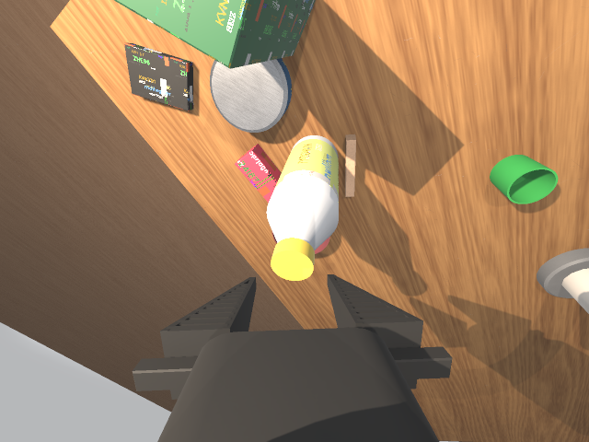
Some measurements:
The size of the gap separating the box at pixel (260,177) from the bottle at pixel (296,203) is 1.7 cm.
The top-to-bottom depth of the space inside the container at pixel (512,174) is 3.7 cm.
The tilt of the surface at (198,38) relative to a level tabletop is 0°.
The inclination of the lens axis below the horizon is 53°.
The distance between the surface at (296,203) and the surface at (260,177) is 14.3 cm.
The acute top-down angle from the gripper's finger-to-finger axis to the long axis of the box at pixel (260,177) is 54°.
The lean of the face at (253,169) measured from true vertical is 90°.
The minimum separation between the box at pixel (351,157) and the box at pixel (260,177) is 7.2 cm.
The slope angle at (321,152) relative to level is 90°.
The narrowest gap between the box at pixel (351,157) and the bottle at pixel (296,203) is 0.9 cm.
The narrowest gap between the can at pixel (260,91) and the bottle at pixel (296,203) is 3.5 cm.
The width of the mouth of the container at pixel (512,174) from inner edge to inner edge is 4.1 cm.
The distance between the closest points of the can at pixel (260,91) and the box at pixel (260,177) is 2.3 cm.
